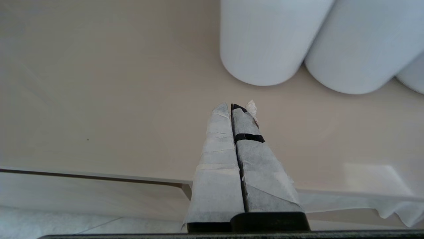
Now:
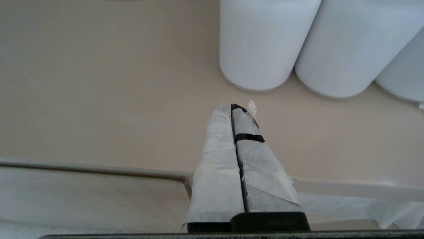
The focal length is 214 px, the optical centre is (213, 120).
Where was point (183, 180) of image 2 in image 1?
[180, 185]
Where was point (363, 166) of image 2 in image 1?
[376, 172]
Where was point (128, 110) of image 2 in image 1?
[124, 108]
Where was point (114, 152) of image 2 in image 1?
[109, 155]
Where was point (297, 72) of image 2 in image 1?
[308, 66]
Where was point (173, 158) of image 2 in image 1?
[171, 162]
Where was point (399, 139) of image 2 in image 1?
[418, 141]
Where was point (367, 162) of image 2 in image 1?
[381, 167]
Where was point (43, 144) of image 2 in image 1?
[36, 146]
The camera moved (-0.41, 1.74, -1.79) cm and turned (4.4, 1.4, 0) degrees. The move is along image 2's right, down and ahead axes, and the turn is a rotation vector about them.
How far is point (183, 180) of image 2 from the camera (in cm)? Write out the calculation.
In image 1: (180, 185)
Lens distortion: small
Corrected for the turn = (180, 185) rotated by (-4.4, -1.4, 0) degrees = (174, 204)
Disparity in y = 204 − 180 = 24 px
Pixels from centre = 204 − 120 = 84 px
Depth = (focal length × move down − pixels from centre × move ahead) ÷ disparity = (214 × 1.74 − 84 × (-1.79)) ÷ 24 = (372.36 − (-150.36)) ÷ 24 = 522.72 ÷ 24 = 21.8 cm
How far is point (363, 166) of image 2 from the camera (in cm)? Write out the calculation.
In image 1: (376, 172)
Lens distortion: small
Corrected for the turn = (376, 172) rotated by (-4.4, -1.4, 0) degrees = (371, 189)
Disparity in y = 189 − 166 = 23 px
Pixels from centre = 189 − 120 = 69 px
Depth = (focal length × move down − pixels from centre × move ahead) ÷ disparity = (214 × 1.74 − 69 × (-1.79)) ÷ 23 = (372.36 − (-123.51)) ÷ 23 = 495.87 ÷ 23 = 21.6 cm
